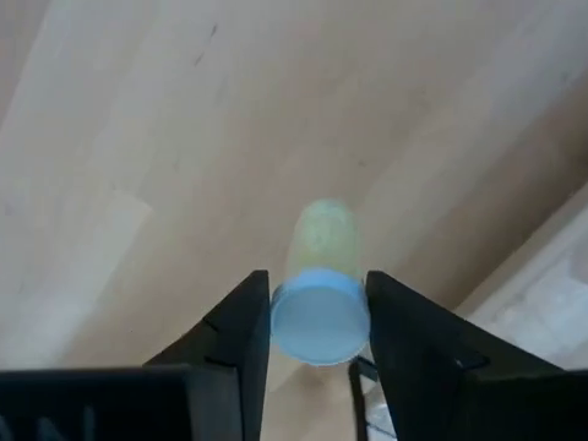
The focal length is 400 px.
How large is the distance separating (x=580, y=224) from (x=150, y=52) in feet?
0.738

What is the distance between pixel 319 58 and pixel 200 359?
0.176m

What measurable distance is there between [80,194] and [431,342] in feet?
0.748

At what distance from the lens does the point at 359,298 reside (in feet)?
0.312

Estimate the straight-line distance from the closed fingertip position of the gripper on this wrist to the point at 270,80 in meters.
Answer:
0.135

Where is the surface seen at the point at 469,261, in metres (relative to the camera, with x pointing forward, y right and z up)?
(0.244, 0.107, -0.025)

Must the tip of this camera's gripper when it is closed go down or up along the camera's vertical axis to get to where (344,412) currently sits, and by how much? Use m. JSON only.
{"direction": "down", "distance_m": 0.125}

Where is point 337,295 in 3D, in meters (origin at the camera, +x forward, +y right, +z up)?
(0.094, 0.010, -0.018)

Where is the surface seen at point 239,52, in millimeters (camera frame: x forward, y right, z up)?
(200, -28, 85)

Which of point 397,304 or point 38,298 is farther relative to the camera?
point 38,298

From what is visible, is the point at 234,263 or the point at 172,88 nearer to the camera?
the point at 172,88

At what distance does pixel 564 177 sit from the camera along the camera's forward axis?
0.221 m

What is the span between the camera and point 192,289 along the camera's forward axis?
25.9 centimetres

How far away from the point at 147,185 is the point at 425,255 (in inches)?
6.77

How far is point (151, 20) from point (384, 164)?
14.2 cm

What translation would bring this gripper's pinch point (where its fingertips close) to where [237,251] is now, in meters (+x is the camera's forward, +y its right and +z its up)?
(0.137, -0.043, 0.001)

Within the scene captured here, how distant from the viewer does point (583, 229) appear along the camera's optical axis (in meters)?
0.185

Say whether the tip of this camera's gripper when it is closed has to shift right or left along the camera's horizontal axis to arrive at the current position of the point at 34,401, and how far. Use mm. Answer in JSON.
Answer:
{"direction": "left", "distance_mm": 30}

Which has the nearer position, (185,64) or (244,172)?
(185,64)

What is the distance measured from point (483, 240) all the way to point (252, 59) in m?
0.167

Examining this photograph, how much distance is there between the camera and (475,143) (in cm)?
21.5

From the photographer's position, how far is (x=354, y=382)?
0.261m

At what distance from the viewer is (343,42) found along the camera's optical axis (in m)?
0.197

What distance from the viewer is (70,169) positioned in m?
0.228

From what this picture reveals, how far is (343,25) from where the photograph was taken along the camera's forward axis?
0.194 m

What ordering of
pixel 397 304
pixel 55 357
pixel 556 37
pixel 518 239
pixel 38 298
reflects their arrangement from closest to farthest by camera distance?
1. pixel 397 304
2. pixel 556 37
3. pixel 518 239
4. pixel 38 298
5. pixel 55 357

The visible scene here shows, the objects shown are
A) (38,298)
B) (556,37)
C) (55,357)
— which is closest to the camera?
(556,37)
